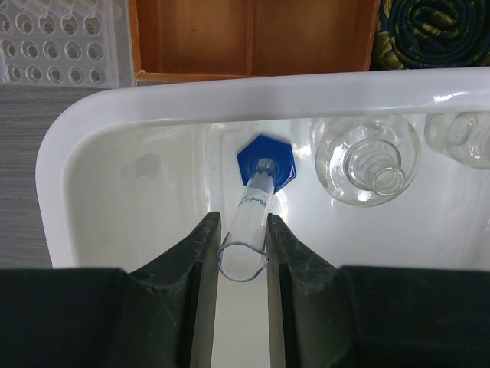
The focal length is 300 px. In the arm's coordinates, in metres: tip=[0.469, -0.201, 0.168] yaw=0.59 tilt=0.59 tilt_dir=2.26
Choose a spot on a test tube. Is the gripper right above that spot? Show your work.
Test tube: at (242, 256)
Where the gripper would land: (240, 219)
Error right in the picture ≈ 0.002 m
Error up in the picture ≈ -0.009 m
Picture right, in the arm's axes = (cos(yaw), sin(yaw)) = (cos(0.59), sin(0.59)) = (0.831, 0.556)
Picture up, in the arm's axes = (-sin(yaw), cos(yaw)) = (-0.556, 0.831)
Move = error right × picture right + error up × picture up = 0.002 × (0.831, 0.556) + (-0.009) × (-0.556, 0.831) = (0.007, -0.006) m
Target = tip + move = (0.469, -0.201) + (0.007, -0.006) = (0.476, -0.207) m
Length of the move = √(0.007² + (-0.006)²) = 0.009 m
Lined up (within 0.02 m)? 0.009 < 0.02, so yes
